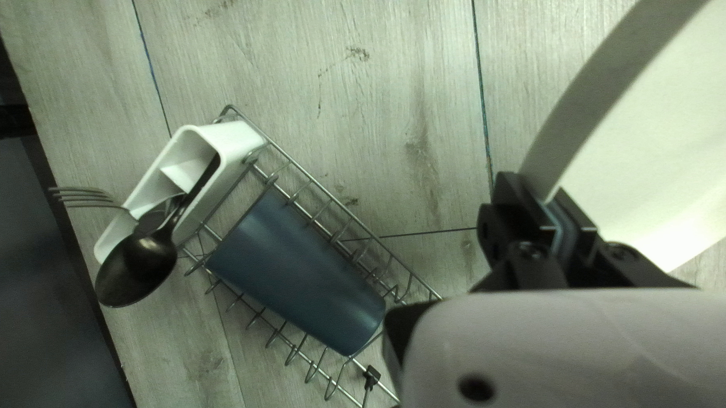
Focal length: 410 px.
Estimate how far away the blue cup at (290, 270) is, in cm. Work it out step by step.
Physical size ≈ 15.1 cm
Opposite edges: (236, 224), (369, 338)
Apparent size = √((369 - 236)² + (338 - 224)²) = 175 px
Depth = focal length · physical size / apparent size = 410 · 15.1 / 175 = 35.4 cm
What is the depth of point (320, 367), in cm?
45.7
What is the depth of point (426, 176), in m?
0.38
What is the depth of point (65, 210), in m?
0.48
